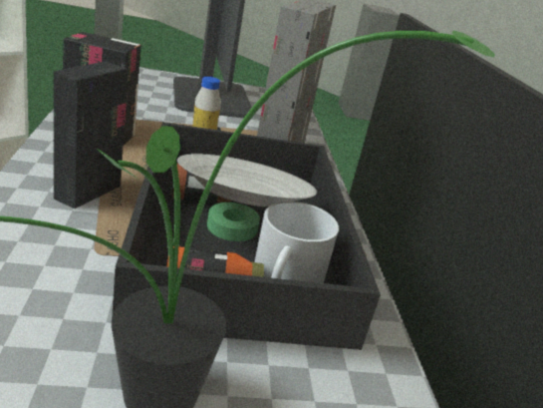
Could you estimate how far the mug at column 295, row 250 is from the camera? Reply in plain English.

Measured from the camera, the mug at column 295, row 250 is 581 mm away.

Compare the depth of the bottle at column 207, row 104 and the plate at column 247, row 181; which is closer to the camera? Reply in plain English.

Looking at the bottle at column 207, row 104 and the plate at column 247, row 181, the camera sits closer to the plate.

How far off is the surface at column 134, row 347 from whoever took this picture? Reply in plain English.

The surface at column 134, row 347 appears at a camera distance of 407 mm.

